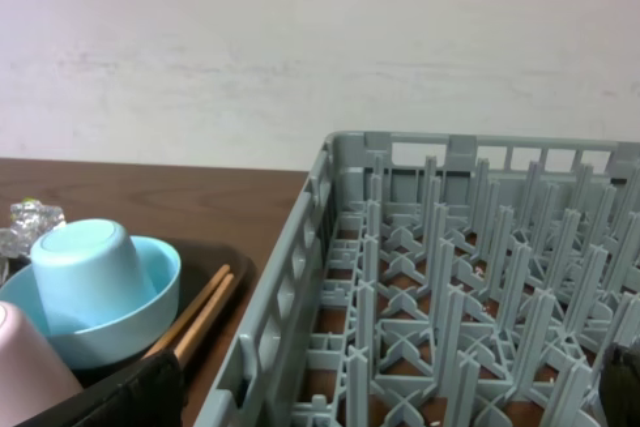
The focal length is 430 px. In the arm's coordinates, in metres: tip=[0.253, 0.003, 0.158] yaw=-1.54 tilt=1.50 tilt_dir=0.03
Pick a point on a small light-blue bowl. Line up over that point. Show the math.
Small light-blue bowl: at (92, 347)
Spot straight below the gripper: below the image
Error right in the image ~ -0.195 m
Error up in the image ~ 0.140 m
Image right, in the arm's axes = (cos(yaw), sin(yaw)) = (cos(-1.54), sin(-1.54)) = (0.031, -1.000)
Image up, in the arm's axes = (-sin(yaw), cos(yaw)) = (1.000, 0.031)
Move = error right * image right + error up * image up = -0.195 * (0.031, -1.000) + 0.140 * (1.000, 0.031) = (0.134, 0.199) m
Goal = tip + move = (0.253, 0.003) + (0.134, 0.199) = (0.387, 0.202) m
Length of the move = sqrt(0.134**2 + 0.199**2) = 0.240 m
Lined up to begin with (within 0.02 m)? 0.240 >= 0.02, so no
